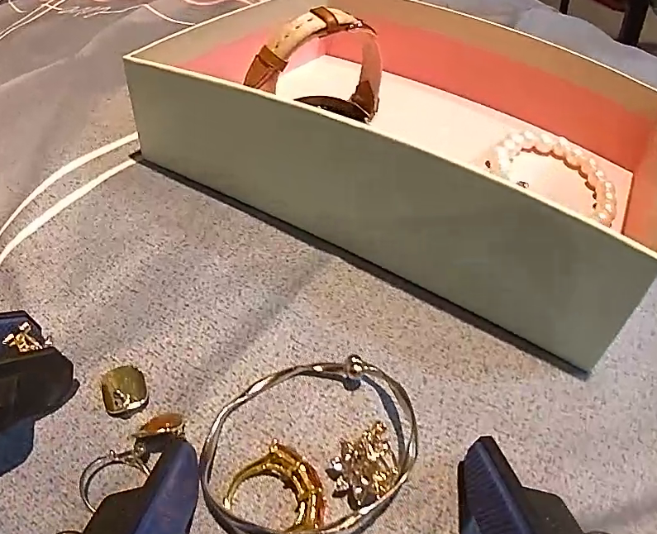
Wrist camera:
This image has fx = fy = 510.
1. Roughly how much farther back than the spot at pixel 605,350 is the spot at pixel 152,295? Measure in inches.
by 0.9 inches
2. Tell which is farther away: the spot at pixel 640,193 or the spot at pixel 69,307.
The spot at pixel 640,193, I'd say.
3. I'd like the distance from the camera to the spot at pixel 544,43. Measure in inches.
The spot at pixel 544,43 sits about 8.7 inches away.
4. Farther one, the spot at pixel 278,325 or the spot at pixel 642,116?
The spot at pixel 642,116 lies farther out.
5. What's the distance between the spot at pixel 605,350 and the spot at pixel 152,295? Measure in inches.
My estimate is 5.5 inches.
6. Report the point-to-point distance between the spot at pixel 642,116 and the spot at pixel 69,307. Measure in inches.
Around 10.3 inches.
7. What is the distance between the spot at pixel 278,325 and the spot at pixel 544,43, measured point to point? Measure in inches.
Estimated: 7.6 inches.
